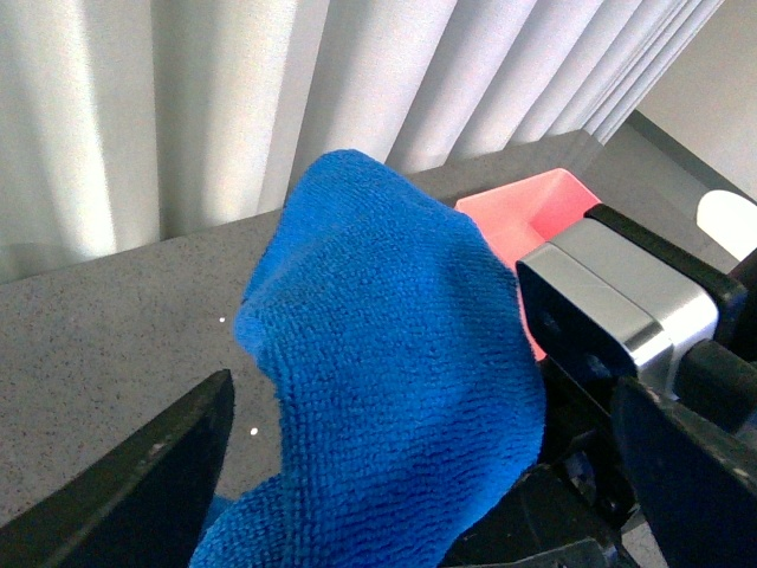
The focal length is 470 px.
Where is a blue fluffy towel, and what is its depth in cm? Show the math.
Pixel: (380, 320)
Opposite edges: (251, 354), (543, 407)
Size in pixels = √((543 − 251)² + (407 − 354)²) = 297 px
Real size ≈ 7.2 cm
Depth = focal length × real size ÷ size in pixels = 470 × 7.2 ÷ 297 = 11.4 cm
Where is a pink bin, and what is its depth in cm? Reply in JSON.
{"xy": [516, 215], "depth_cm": 71.9}
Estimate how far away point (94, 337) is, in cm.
43.3
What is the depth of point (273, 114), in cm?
44.8
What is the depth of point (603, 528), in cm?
13.0
